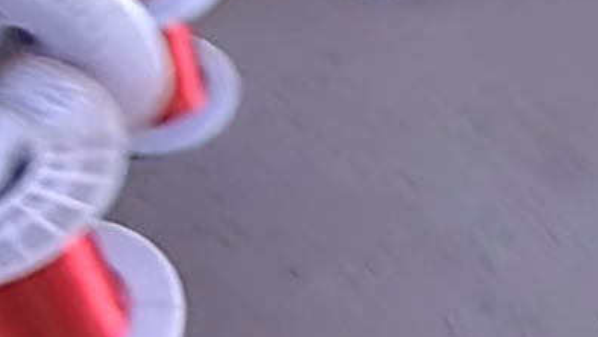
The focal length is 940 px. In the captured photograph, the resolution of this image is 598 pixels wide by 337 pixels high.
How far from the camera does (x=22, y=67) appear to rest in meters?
0.710

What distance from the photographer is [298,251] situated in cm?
114.2

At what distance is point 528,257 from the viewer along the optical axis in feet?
3.623

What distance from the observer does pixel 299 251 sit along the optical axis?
1.141 m

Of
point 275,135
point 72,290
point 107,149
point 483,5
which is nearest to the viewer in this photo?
point 107,149

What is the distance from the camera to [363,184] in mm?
1198

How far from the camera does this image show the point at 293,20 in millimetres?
1258

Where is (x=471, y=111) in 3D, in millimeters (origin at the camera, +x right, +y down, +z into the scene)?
(228, -76, 1223)

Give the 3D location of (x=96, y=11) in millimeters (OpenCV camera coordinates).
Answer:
(-140, -110, 686)

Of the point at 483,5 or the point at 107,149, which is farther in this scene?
the point at 483,5

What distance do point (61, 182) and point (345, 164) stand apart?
60.4 centimetres

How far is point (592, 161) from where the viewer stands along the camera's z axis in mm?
1171

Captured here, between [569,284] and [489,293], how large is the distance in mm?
96

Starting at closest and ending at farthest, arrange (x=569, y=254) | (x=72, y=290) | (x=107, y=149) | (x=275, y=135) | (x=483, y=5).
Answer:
(x=107, y=149) → (x=72, y=290) → (x=569, y=254) → (x=275, y=135) → (x=483, y=5)

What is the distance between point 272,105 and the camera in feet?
4.065

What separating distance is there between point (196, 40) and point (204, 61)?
0.092 ft

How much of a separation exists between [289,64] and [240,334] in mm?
375

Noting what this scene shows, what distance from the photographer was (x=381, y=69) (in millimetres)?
1246

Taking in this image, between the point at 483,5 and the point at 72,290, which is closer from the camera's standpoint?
the point at 72,290

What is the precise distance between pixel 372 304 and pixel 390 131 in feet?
0.811

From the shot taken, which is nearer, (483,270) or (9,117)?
(9,117)

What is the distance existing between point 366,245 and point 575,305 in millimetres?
264

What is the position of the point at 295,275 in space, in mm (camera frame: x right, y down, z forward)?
(-3, 127, 1118)
